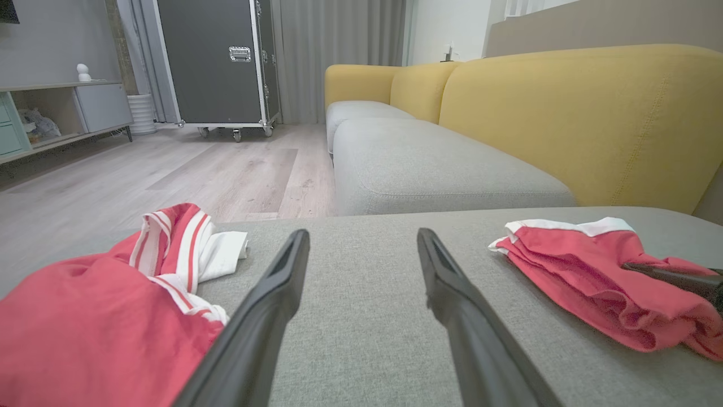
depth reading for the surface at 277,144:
2.33 meters
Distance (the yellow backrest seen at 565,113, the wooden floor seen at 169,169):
1.99 meters
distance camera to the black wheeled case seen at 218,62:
2.09 meters
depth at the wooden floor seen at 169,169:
1.69 meters
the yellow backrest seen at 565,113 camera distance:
0.75 meters
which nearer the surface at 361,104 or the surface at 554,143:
the surface at 554,143
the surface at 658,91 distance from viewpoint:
0.55 meters
